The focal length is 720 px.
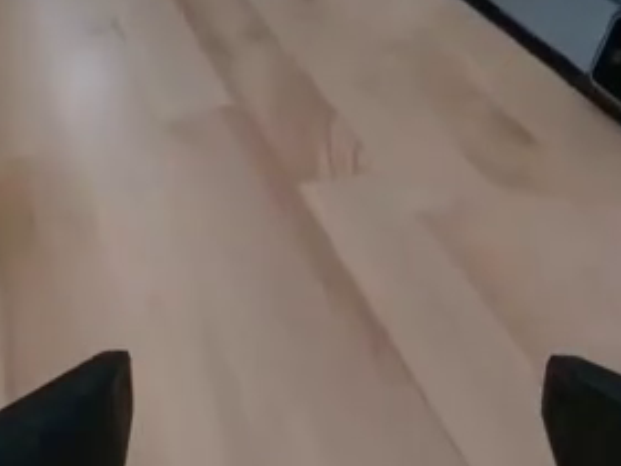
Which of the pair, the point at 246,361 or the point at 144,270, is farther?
the point at 144,270

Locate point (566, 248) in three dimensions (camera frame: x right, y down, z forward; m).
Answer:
(0.115, 0.007, 0.324)

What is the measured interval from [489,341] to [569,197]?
0.365 ft

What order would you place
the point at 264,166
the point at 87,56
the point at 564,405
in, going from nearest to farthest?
the point at 564,405, the point at 264,166, the point at 87,56

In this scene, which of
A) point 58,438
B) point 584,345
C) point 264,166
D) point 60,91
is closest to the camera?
point 58,438

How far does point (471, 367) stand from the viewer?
0.267 meters

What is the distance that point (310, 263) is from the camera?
0.999 ft

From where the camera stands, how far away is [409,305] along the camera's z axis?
11.37 inches

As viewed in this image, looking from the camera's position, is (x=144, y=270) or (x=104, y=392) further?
(x=144, y=270)

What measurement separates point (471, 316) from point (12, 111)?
260 mm

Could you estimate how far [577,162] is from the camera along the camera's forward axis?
0.376m

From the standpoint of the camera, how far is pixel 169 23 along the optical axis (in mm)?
470

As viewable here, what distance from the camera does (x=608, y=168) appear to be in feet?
1.228

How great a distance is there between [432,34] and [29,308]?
0.322 meters

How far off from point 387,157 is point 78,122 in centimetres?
16.2

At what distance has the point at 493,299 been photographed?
29.5 cm

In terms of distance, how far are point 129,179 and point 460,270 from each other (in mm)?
159

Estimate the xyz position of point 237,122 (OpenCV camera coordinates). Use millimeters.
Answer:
(-39, -58, 384)

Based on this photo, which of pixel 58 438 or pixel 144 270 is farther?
pixel 144 270

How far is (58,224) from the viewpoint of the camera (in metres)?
0.312

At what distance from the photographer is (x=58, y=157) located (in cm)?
34.9

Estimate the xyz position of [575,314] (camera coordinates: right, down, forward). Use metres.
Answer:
(0.108, 0.033, 0.292)

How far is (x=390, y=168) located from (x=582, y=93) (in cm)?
14.9
